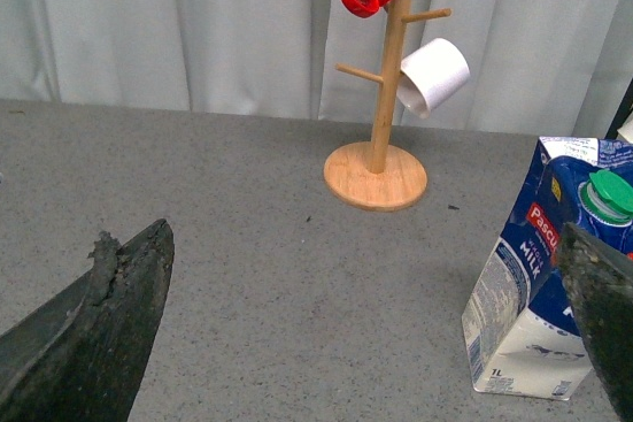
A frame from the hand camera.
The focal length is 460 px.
After turning the printed photo 360 degrees, which side of the green cap located at [609, 197] is the cup located at [435, 70] on, right or left?
Answer:
left
To pan the camera from the green cap located at [609, 197] toward the wooden mug tree located at [373, 175], which way should it turn, right or left?
Answer:
left
Pulled directly away from the camera, would the green cap located at [609, 197] lead the way ahead of the wooden mug tree located at [373, 175]?
Answer:
no
Starting at the camera, which would the arm touch after the shorter straight move, the wooden mug tree located at [373, 175] or the green cap located at [609, 197]?
Answer:
the green cap
Centered and lined up on top of the green cap located at [609, 197], would the cup located at [435, 70] extend past both ends of it?
Answer:
yes
Which item needs only a narrow doorway for the arm to carry it through, the green cap located at [609, 197] or the cup located at [435, 70]?
Answer:
the green cap
